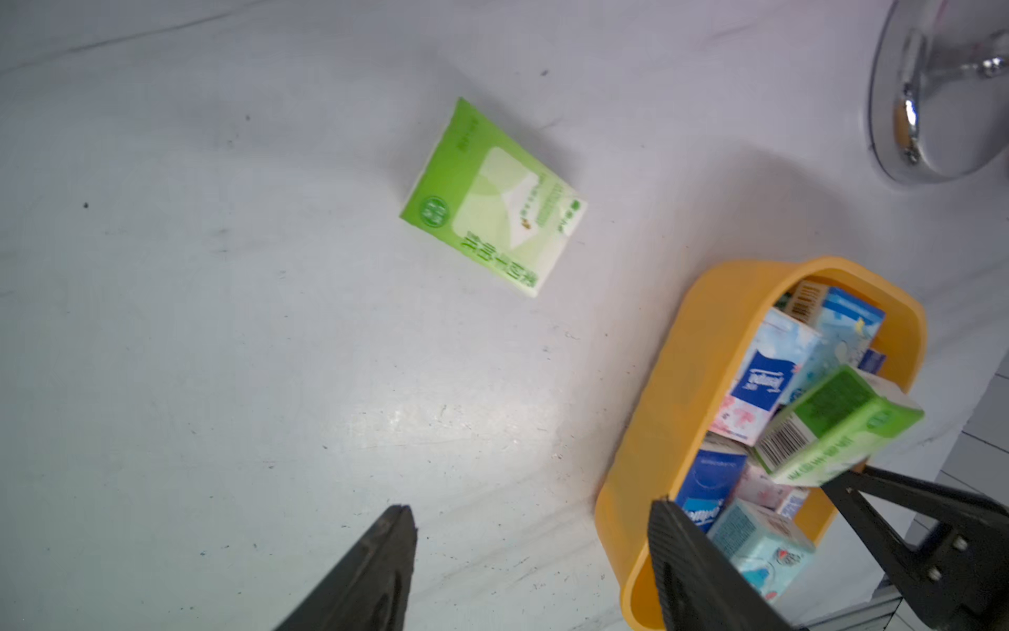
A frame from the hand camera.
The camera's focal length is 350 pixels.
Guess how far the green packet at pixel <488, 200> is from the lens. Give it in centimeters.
15.1 centimeters.

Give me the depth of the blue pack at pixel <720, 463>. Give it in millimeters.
Its depth is about 210 millimeters.

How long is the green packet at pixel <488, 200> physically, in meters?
0.068 meters end to end.

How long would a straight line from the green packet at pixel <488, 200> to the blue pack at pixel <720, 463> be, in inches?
7.6 inches

